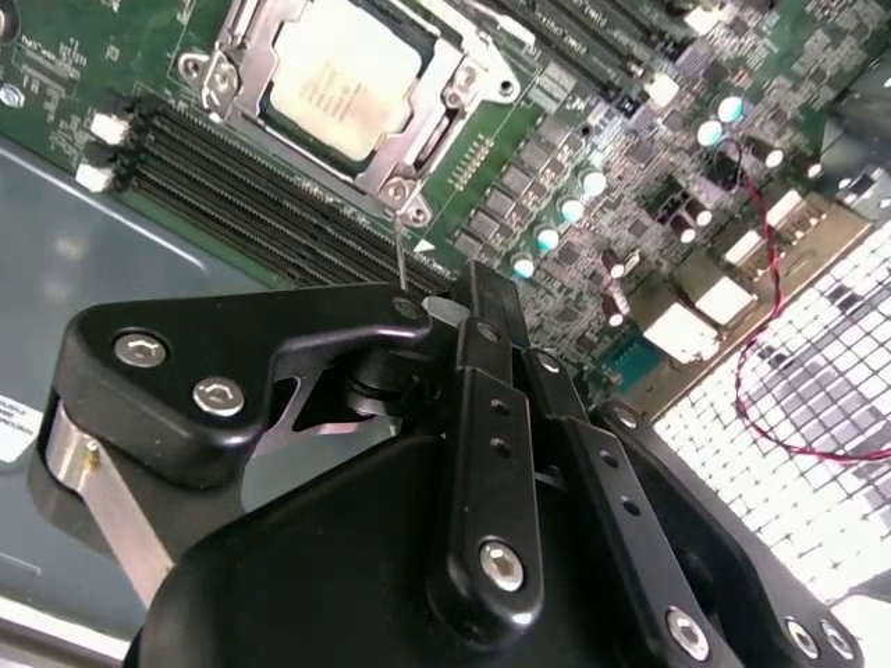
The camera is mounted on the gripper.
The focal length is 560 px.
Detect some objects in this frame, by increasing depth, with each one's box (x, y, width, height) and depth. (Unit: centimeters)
cylindrical capacitor: [745, 136, 40, 32], 18.7 cm
cylindrical capacitor: [791, 153, 33, 27], 18.8 cm
cylindrical capacitor: [581, 171, 26, 27], 19.7 cm
cylindrical capacitor: [685, 198, 28, 29], 19.7 cm
green motherboard: [0, 0, 891, 401], 19.9 cm
cylindrical capacitor: [560, 198, 25, 26], 20.2 cm
cylindrical capacitor: [670, 212, 26, 33], 20.3 cm
cylindrical capacitor: [536, 225, 24, 28], 20.8 cm
cylindrical capacitor: [600, 248, 26, 30], 20.9 cm
cylindrical capacitor: [512, 253, 23, 27], 21.4 cm
black memory slot: [145, 142, 246, 141], 21.5 cm
black memory slot: [134, 163, 224, 122], 21.8 cm
black memory slot: [152, 106, 295, 188], 21.9 cm
cylindrical capacitor: [601, 294, 24, 34], 22.0 cm

